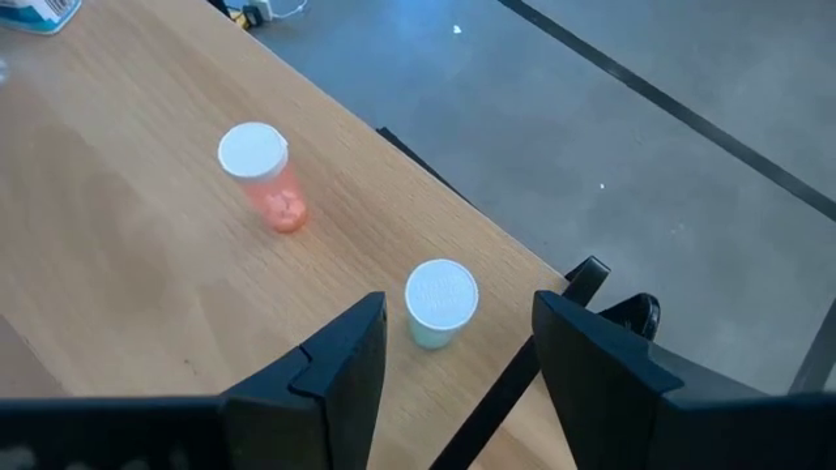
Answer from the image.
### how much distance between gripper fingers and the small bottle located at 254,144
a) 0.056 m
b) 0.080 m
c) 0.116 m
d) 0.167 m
c) 0.116 m

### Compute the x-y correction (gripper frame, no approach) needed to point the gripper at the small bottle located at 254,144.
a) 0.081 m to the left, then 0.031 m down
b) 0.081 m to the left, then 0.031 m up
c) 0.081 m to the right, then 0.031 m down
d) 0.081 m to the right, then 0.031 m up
b) 0.081 m to the left, then 0.031 m up

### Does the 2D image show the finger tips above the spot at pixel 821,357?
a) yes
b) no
a) yes

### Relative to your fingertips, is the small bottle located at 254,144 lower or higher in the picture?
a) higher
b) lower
a) higher

